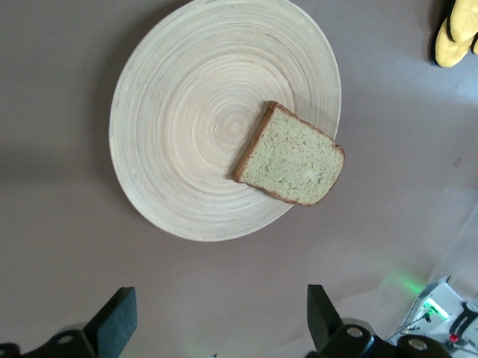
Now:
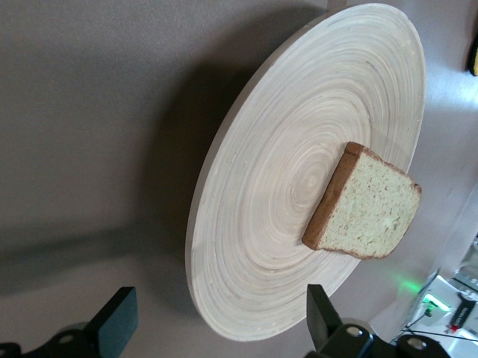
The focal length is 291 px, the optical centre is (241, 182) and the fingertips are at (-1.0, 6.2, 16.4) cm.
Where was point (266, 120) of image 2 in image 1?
[173, 65]
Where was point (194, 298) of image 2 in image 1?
[116, 174]
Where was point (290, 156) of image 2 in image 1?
[209, 100]
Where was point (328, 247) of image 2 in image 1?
[250, 182]
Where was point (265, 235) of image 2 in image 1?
[191, 159]
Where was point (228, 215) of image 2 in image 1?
[149, 129]
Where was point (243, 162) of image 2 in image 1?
[157, 92]
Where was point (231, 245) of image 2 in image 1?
[155, 154]
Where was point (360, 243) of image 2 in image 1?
[281, 187]
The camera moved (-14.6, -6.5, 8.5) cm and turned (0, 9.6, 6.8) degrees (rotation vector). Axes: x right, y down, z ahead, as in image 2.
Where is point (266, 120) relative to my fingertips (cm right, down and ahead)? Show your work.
Same point in image 1: (173, 65)
Lens distortion: small
Without the rotation = (173, 65) rotated by (0, -9.6, -6.8) degrees = (104, 70)
Shift in x = 104 - 266 = -162 px
Pixels from centre = 104 - 241 = -137 px
Depth = (focal length × move right - pixels from centre × move ahead) / shift = (291 × (-14.6) - (-137) × 8.5) / (-162) = (-4248.6 - (-1164.5)) / (-162) = -3084.1 / (-162) = 19.0 cm
Right of the camera = (x - centre x) × depth / focal length = (266 - 241) × 19.0 / 291 = 1.6 cm
Down from the camera = (y - centre y) × depth / focal length = (120 - 182) × 19.0 / 291 = -4.0 cm
From the fingertips = (right, down, depth) - fingertips = (1.6, -4.0, 19.0) - (-1.0, 6.2, 16.4) = (2.6, -10.2, 2.6) cm
Between the fingers? no
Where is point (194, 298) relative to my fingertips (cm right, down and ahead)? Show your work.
Same point in image 1: (116, 174)
Lens distortion: small
Without the rotation = (116, 174) rotated by (0, -9.6, -6.8) degrees = (53, 193)
Shift in x = 53 - 194 = -141 px
Pixels from centre = 53 - 241 = -188 px
Depth = (focal length × move right - pixels from centre × move ahead) / shift = (291 × (-14.6) - (-188) × 8.5) / (-141) = (-4248.6 - (-1598)) / (-141) = -2650.6 / (-141) = 18.8 cm
Right of the camera = (x - centre x) × depth / focal length = (194 - 241) × 18.8 / 291 = -3.0 cm
Down from the camera = (y - centre y) × depth / focal length = (298 - 182) × 18.8 / 291 = 7.5 cm
From the fingertips = (right, down, depth) - fingertips = (-3.0, 7.5, 18.8) - (-1.0, 6.2, 16.4) = (-2.0, 1.3, 2.4) cm
Between the fingers? no
